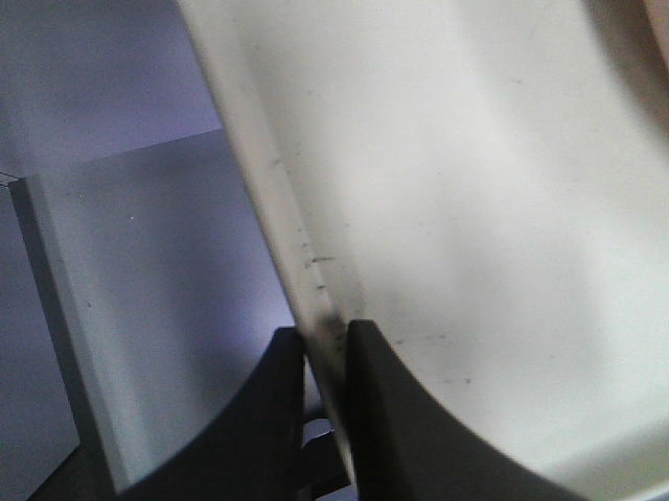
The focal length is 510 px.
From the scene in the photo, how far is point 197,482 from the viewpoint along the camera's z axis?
6.1 centimetres

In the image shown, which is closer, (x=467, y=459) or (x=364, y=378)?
(x=467, y=459)

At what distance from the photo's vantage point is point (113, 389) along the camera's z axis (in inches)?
38.73

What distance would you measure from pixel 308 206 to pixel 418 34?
0.045m

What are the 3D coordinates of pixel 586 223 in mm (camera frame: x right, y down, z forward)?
(61, -1, 120)

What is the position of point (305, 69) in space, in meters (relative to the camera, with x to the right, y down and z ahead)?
(-0.004, -0.035, 0.113)

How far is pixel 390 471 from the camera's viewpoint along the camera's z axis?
0.219ft

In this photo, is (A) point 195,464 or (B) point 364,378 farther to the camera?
(B) point 364,378

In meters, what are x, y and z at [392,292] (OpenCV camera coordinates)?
(0.016, 0.015, 0.122)

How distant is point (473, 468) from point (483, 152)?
2.86 inches

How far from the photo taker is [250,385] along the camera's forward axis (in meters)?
0.088

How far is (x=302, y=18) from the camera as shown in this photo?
11.2cm

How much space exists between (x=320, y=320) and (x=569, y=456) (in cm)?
7.4

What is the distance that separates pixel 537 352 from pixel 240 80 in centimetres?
9.3

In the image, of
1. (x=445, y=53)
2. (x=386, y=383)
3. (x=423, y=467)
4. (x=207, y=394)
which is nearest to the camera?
(x=423, y=467)

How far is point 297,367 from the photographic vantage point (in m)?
0.095

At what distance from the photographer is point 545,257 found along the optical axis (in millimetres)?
120

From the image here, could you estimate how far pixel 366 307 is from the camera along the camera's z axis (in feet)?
0.406

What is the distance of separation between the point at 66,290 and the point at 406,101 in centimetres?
100.6

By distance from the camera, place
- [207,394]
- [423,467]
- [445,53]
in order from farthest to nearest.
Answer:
1. [207,394]
2. [445,53]
3. [423,467]

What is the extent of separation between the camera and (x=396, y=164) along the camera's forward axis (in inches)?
4.64

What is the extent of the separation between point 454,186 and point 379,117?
0.023m

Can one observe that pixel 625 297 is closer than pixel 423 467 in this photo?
No
